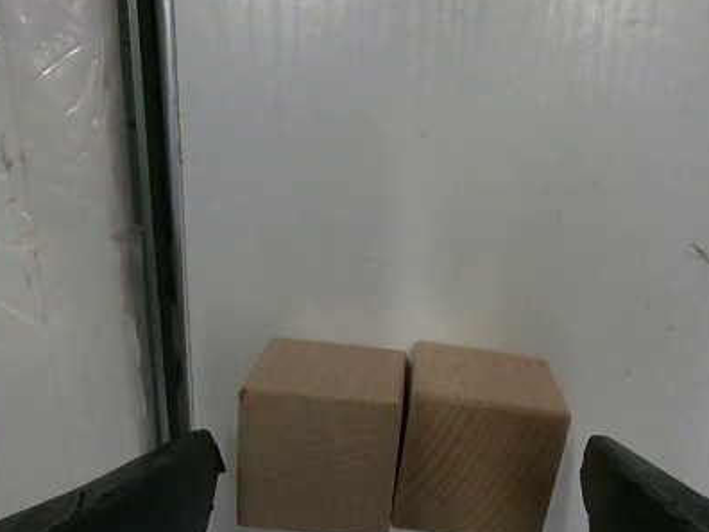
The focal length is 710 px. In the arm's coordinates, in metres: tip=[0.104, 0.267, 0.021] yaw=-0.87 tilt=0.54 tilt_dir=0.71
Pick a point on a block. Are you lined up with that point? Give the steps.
Block: pixel (487, 416)
Spot straight below the gripper: (395, 450)
Error right in the picture ≈ 0.019 m
Error up in the picture ≈ 0.014 m
Picture right, in the arm's axes = (cos(yaw), sin(yaw)) = (cos(-0.87), sin(-0.87)) = (0.645, -0.764)
Picture up, in the arm's axes = (-sin(yaw), cos(yaw)) = (0.764, 0.645)
Move = error right × picture right + error up × picture up = 0.019 × (0.645, -0.764) + 0.014 × (0.764, 0.645) = (0.023, -0.005) m
Target = tip + move = (0.104, 0.267) + (0.023, -0.005) = (0.127, 0.262) m
Distance to move = √(0.023² + (-0.005)²) = 0.024 m
Lined up (within 0.02 m)? 0.024 ≥ 0.02, so no
